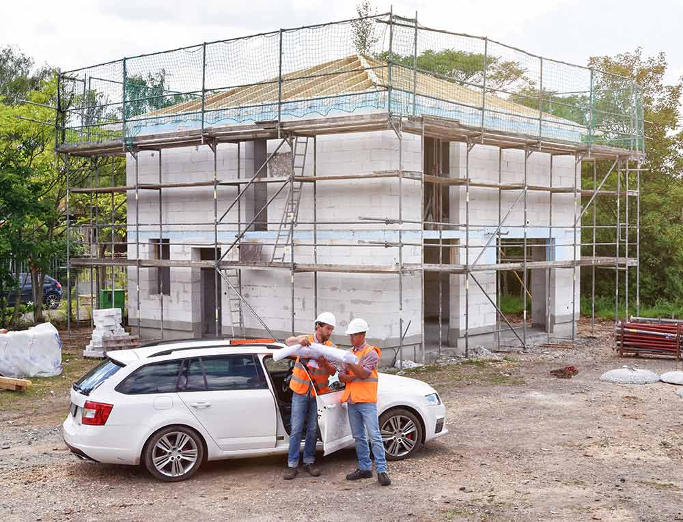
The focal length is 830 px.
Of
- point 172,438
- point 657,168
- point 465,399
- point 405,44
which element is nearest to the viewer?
point 172,438

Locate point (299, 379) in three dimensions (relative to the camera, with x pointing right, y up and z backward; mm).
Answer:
(-412, -1166, -8133)

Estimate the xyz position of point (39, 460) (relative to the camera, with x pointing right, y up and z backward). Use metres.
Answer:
(-3.38, -2.24, -9.30)

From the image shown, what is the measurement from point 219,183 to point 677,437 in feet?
34.6

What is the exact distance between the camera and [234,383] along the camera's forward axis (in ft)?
27.6

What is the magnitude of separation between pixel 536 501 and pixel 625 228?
17.9 metres

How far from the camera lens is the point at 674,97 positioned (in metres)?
27.7

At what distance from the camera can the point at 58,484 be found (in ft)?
27.5

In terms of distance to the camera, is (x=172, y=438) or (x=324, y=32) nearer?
(x=172, y=438)

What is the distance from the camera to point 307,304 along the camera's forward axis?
55.8 feet

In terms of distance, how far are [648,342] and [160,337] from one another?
1094 cm

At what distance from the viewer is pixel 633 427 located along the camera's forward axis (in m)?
10.8

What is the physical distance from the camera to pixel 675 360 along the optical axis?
666 inches

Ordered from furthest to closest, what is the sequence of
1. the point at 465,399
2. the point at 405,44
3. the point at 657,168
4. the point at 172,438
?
the point at 657,168 → the point at 405,44 → the point at 465,399 → the point at 172,438

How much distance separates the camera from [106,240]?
3306 cm

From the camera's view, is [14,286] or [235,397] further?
[14,286]

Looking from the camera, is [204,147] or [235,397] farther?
[204,147]

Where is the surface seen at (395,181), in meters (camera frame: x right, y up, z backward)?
(1.04, 1.54, -16.14)

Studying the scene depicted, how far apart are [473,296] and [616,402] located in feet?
19.2

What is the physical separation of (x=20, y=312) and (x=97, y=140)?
5929mm

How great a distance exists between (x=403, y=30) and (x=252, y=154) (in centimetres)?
455

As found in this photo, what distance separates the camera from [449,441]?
32.4ft

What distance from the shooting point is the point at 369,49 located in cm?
1678
